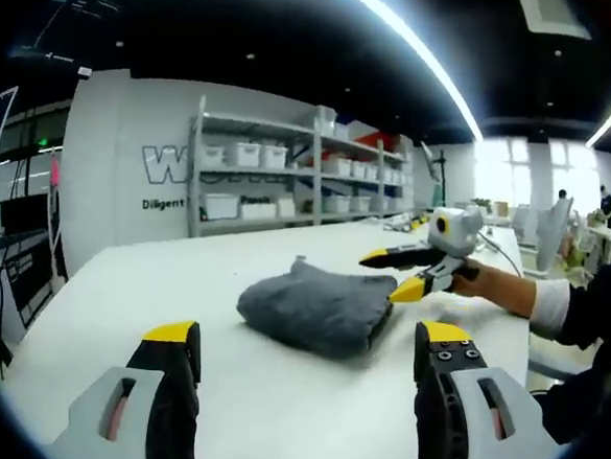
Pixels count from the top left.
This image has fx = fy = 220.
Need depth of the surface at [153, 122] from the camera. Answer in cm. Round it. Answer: That's 215 centimetres.
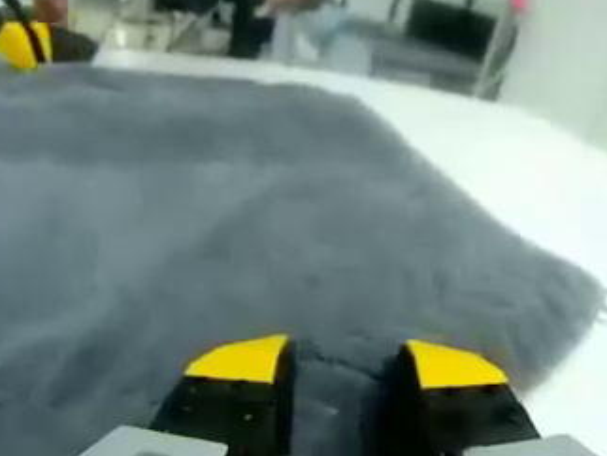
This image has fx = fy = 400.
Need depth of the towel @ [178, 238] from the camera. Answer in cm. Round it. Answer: That's 16 centimetres.
